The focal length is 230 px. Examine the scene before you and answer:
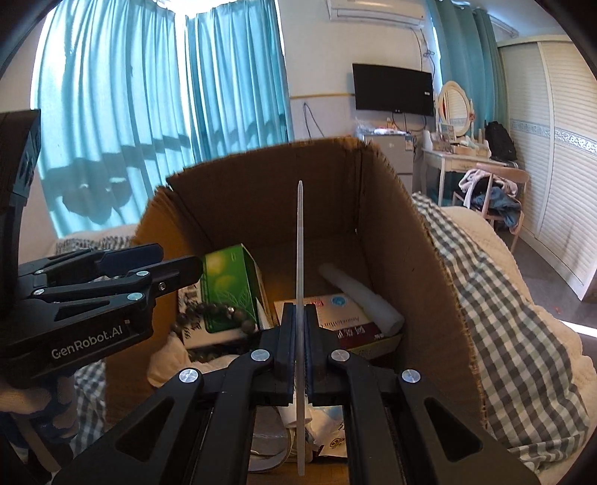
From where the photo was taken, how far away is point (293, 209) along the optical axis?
0.263 meters

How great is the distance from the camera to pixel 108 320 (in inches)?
2.29

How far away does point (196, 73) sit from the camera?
1550mm

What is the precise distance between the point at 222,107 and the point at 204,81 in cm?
36.0

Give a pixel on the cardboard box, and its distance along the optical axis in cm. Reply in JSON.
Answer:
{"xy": [403, 238], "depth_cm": 16.9}

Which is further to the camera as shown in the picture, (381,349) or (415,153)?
(415,153)

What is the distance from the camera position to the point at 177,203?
226mm

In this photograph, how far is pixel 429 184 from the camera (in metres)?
1.793

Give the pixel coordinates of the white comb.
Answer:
(299, 283)

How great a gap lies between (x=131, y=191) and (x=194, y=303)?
1.331 meters

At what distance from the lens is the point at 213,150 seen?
1.988 meters

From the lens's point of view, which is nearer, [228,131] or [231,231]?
[231,231]

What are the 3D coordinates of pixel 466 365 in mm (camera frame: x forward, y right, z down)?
(88, 90, 62)

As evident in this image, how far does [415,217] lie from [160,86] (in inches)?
81.76

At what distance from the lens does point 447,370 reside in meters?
0.105

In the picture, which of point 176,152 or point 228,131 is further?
point 228,131

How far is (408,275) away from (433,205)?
11.01 inches

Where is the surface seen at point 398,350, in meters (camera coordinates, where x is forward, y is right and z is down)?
(0.184, 0.093, 0.093)

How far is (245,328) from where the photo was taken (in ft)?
0.571
